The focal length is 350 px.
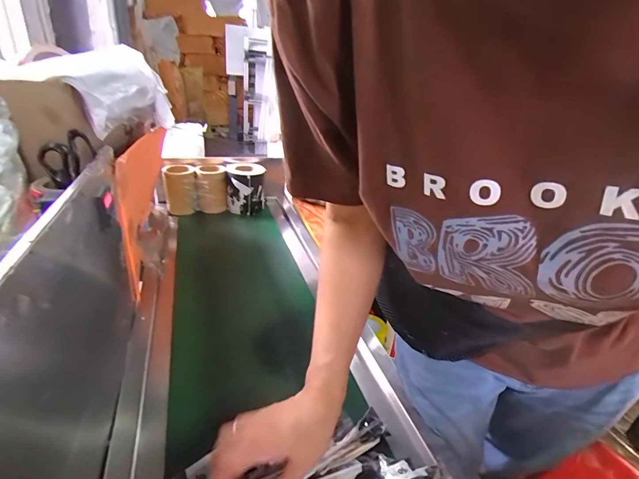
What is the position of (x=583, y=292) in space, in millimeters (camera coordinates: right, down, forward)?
(159, 32, 210)

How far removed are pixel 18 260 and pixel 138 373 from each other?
0.40 metres

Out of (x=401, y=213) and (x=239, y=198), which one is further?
(x=239, y=198)

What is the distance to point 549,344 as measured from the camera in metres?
0.35

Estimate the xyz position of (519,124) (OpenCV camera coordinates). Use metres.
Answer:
(0.103, -0.059, 0.179)

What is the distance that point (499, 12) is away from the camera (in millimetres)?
157

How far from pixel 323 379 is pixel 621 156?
315 millimetres

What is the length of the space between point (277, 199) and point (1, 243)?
0.90 m

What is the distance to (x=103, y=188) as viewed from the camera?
50.7cm

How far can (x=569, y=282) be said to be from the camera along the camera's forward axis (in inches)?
8.08

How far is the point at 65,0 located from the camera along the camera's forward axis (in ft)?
6.94

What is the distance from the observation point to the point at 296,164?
351 millimetres

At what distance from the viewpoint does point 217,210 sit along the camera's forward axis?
3.806 feet

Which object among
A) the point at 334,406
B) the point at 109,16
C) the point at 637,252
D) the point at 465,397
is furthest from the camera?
the point at 109,16

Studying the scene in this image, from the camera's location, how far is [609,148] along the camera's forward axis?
0.16 m

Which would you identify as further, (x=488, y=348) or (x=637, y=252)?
(x=488, y=348)

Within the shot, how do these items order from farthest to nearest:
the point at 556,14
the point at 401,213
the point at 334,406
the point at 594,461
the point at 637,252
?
1. the point at 594,461
2. the point at 334,406
3. the point at 401,213
4. the point at 637,252
5. the point at 556,14

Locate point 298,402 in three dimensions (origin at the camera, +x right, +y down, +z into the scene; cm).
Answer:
(-2.3, 17.5, 37.3)

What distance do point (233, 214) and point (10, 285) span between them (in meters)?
0.92

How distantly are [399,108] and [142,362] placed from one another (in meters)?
0.64

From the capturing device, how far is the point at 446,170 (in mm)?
209

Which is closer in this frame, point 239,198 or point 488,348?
point 488,348

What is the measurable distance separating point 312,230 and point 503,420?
68.5 centimetres
